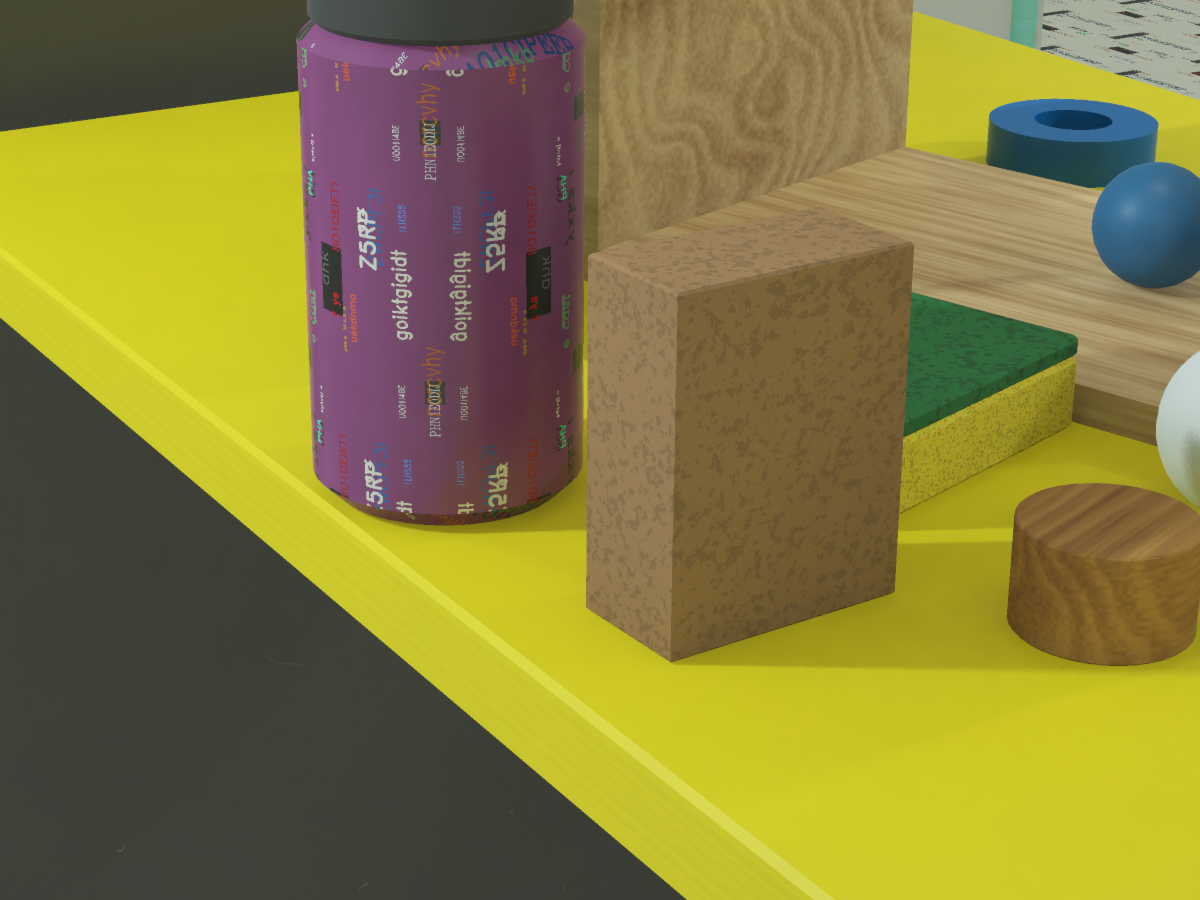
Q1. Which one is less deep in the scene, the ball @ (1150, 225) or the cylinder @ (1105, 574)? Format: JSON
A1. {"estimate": "cylinder"}

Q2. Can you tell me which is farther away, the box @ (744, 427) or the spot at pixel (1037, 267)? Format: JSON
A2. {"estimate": "spot at pixel (1037, 267)"}

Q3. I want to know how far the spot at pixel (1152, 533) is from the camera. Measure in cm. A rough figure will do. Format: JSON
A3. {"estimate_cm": 65}

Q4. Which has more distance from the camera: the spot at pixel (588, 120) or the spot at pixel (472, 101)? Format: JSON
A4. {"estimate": "spot at pixel (588, 120)"}

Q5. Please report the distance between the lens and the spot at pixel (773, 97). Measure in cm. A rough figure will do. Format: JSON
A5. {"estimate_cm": 97}

